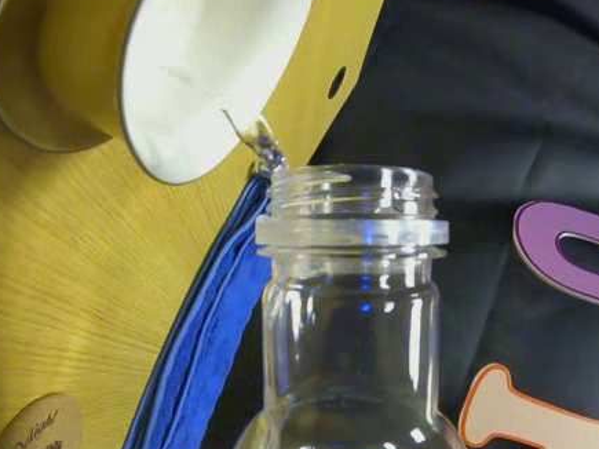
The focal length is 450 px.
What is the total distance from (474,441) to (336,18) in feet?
2.05

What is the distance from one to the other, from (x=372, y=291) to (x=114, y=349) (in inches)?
8.13

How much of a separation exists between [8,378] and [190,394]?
0.22m

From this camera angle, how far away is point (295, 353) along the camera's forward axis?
0.08m

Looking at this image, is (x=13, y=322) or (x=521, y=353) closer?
(x=13, y=322)

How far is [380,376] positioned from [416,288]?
21 mm

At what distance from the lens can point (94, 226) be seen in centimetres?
18.3

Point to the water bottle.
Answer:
(350, 430)

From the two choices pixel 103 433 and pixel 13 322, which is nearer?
pixel 13 322

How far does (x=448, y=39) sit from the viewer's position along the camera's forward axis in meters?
0.79

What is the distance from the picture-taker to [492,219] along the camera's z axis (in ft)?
2.11

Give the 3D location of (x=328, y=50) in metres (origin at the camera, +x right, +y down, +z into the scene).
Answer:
(0.028, -0.254, 0.517)

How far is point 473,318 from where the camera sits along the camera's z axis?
0.56 metres

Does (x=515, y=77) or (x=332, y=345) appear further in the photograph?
(x=515, y=77)

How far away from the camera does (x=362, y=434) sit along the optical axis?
74 mm

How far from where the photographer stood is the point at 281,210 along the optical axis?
0.09 meters

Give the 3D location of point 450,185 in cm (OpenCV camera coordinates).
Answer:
(23.6, -7.9, 67.4)

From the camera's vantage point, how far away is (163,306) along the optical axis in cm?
29.4
